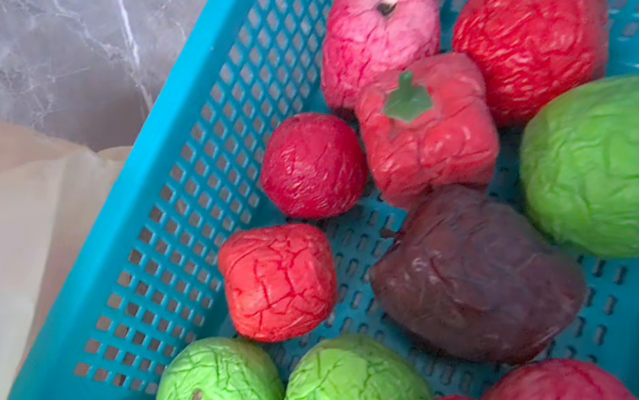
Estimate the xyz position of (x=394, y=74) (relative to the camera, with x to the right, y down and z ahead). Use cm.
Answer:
(3.3, -5.5, 25.0)

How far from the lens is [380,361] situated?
0.663ft

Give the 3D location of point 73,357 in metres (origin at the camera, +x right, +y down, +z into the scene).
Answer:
(-0.104, 0.062, 0.177)

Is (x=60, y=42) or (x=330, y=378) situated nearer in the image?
(x=330, y=378)

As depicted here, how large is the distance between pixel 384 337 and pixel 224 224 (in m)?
0.104

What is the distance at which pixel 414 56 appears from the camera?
0.866ft

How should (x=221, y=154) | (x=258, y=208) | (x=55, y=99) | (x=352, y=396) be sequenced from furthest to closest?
(x=55, y=99) > (x=258, y=208) > (x=221, y=154) > (x=352, y=396)

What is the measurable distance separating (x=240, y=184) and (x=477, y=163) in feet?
0.384

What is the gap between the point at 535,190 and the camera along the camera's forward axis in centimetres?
24.0

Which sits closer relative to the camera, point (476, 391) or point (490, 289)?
point (490, 289)

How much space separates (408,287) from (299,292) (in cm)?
4.8

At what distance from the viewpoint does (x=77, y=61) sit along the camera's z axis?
1.212 ft

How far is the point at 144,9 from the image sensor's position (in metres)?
0.380

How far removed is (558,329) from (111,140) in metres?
0.296

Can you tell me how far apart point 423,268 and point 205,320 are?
0.405 ft

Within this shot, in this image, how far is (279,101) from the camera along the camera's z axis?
0.919 feet

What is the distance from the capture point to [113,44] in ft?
1.215

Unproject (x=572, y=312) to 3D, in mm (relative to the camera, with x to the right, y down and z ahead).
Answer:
(98, 44, 213)

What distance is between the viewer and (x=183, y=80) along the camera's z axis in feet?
0.694

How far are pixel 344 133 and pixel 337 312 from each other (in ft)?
0.299

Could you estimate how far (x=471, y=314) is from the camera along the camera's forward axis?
0.683 ft

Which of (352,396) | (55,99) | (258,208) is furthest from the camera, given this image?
(55,99)

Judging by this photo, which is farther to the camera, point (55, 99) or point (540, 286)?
point (55, 99)
